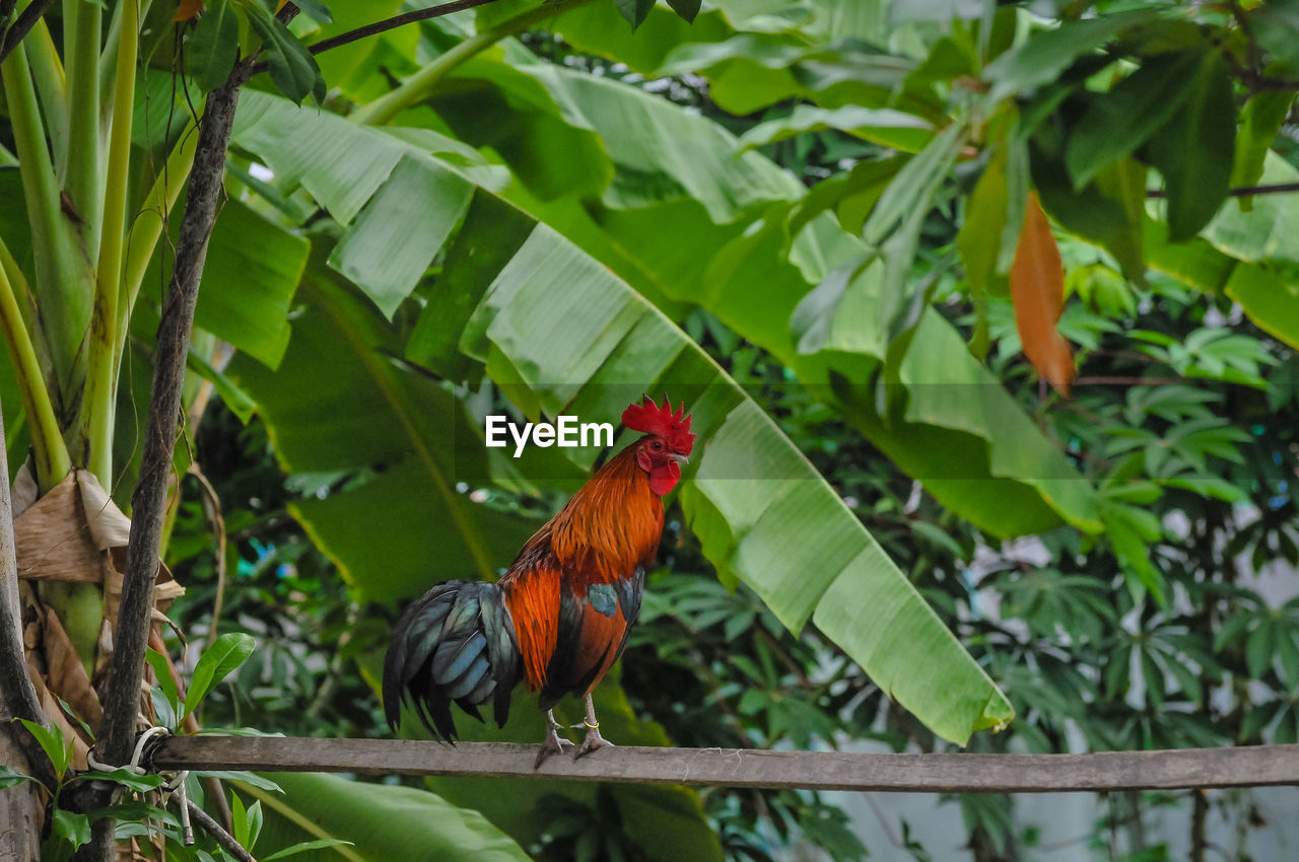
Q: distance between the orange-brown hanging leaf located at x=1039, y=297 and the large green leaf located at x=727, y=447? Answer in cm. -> around 92 centimeters
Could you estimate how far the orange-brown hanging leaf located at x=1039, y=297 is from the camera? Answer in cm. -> around 128 centimeters
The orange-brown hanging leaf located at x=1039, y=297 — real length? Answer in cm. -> around 17 centimeters
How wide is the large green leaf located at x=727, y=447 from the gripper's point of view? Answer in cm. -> around 38 centimeters
